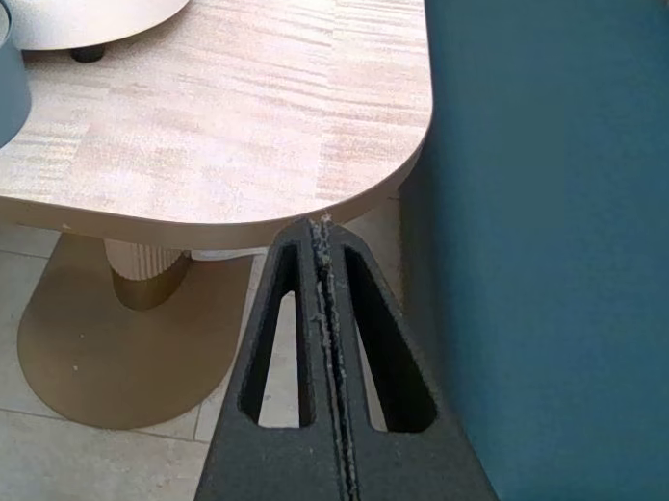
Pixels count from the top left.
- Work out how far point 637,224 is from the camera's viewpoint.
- Roughly 33.1 in.
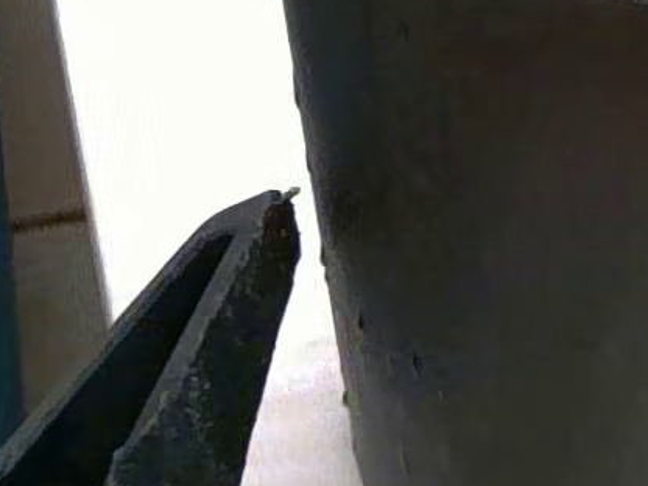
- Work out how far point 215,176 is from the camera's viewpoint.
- Roughly 9.4 in.
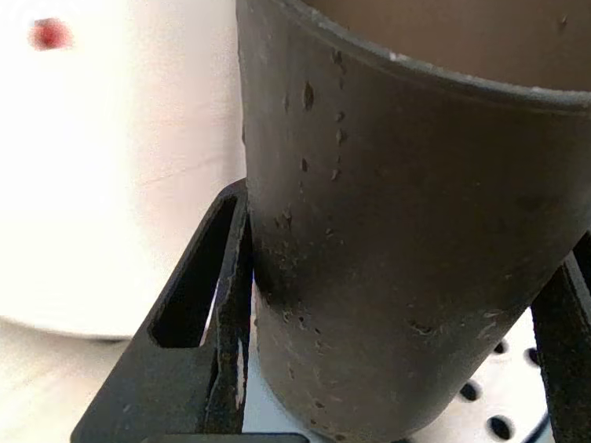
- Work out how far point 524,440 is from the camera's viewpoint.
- Roughly 6.4 in.
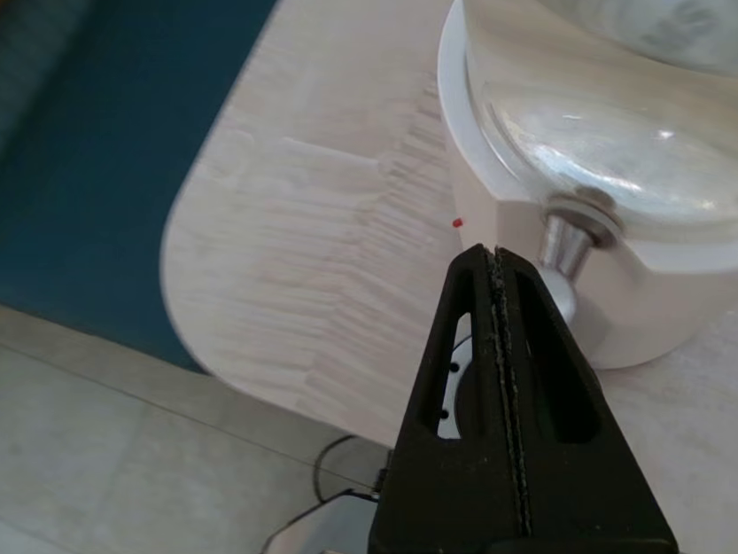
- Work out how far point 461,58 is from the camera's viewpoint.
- Roughly 10.4 in.
